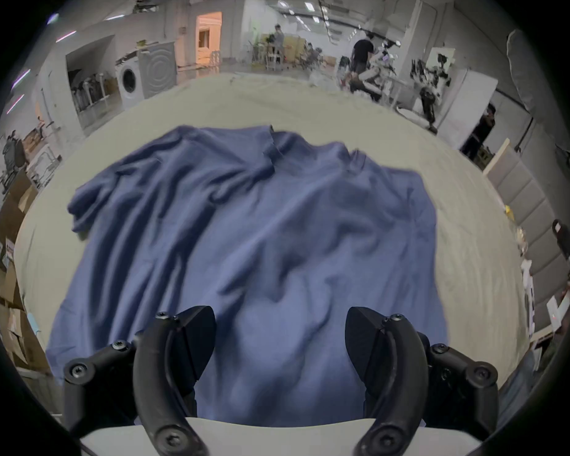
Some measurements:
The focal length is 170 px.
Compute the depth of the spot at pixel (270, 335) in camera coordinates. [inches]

4.6

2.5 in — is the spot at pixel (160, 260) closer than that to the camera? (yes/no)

No.

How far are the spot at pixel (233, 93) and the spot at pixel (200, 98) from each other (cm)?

9.3

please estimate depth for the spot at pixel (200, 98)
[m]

0.351

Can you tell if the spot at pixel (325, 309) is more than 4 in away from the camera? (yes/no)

Yes.

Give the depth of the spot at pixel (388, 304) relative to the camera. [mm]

140

